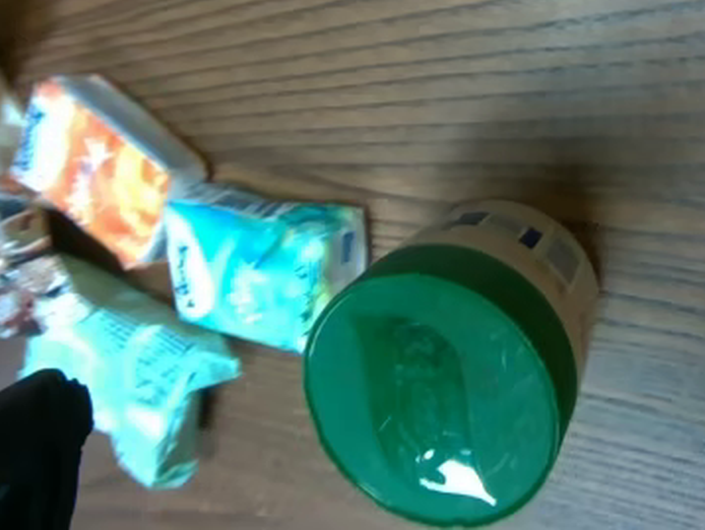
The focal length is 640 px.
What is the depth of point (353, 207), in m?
0.235
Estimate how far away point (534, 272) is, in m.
0.162
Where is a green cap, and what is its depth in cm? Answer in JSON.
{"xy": [440, 349], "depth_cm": 14.5}
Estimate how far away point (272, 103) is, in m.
0.250
